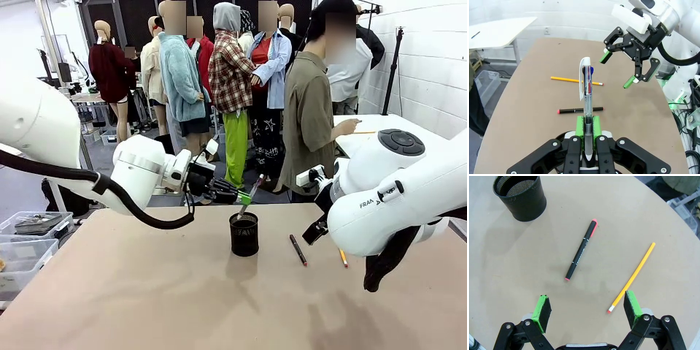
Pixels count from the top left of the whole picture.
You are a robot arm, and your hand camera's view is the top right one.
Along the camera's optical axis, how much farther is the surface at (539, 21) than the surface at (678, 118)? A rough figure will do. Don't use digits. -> Eighty-three centimetres.
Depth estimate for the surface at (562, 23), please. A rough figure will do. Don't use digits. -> One hundred thirty-seven centimetres.
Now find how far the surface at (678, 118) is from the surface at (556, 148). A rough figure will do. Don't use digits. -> Sixty-six centimetres.
